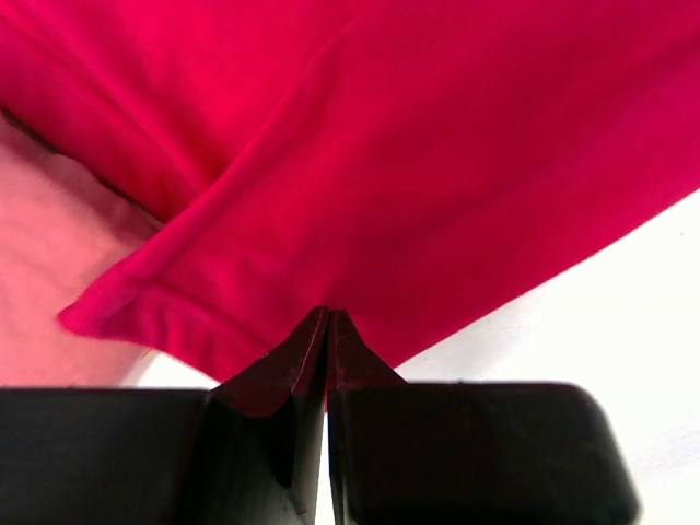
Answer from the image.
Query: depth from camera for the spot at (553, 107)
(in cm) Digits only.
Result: 11.7
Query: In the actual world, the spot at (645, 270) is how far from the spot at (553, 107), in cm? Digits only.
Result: 6.2
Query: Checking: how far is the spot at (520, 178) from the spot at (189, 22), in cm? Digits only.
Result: 10.6
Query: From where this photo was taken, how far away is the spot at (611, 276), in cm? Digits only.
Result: 13.8
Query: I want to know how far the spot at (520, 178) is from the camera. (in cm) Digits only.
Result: 12.6
